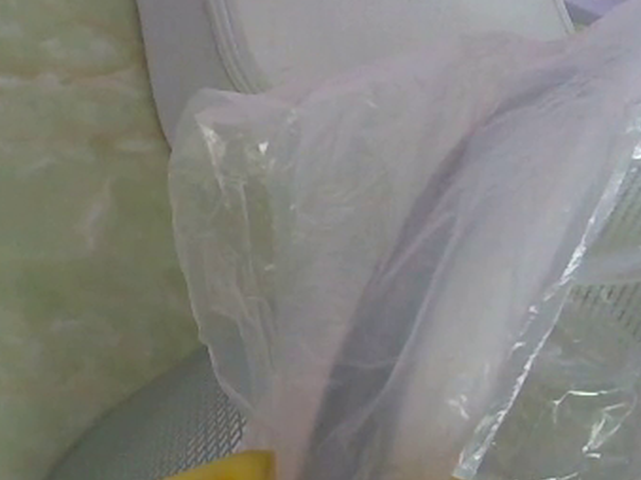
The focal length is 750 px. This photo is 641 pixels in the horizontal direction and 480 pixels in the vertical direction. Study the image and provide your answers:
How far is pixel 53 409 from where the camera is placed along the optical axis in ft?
1.07

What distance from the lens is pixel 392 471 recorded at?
0.242ft

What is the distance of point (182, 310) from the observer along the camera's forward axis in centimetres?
37.3

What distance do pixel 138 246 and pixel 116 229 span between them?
14 millimetres

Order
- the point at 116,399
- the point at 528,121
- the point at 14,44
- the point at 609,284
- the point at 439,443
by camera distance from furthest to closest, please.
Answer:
the point at 14,44
the point at 116,399
the point at 609,284
the point at 528,121
the point at 439,443

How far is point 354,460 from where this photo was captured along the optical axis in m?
0.08

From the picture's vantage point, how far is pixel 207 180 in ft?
0.47

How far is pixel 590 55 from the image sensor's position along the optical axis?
103 mm

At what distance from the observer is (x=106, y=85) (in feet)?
1.28

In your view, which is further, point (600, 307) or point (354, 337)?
point (600, 307)

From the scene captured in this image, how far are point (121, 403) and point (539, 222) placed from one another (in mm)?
292

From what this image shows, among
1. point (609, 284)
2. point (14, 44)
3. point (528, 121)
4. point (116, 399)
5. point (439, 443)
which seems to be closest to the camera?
point (439, 443)

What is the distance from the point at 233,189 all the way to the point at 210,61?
0.22 meters

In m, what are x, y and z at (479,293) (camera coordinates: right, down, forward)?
(0.017, 0.006, 0.082)

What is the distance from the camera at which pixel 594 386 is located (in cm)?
22.8

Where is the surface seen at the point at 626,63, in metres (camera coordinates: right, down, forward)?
(0.042, -0.024, 0.101)

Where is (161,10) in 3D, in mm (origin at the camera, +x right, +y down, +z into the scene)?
(-83, -120, 380)

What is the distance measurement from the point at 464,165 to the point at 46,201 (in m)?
0.30

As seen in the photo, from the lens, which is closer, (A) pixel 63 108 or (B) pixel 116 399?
(B) pixel 116 399

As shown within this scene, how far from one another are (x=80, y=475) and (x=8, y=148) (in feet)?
0.52

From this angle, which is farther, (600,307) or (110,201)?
(110,201)

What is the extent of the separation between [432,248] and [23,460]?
0.28 m

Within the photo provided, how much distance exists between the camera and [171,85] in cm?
37.9
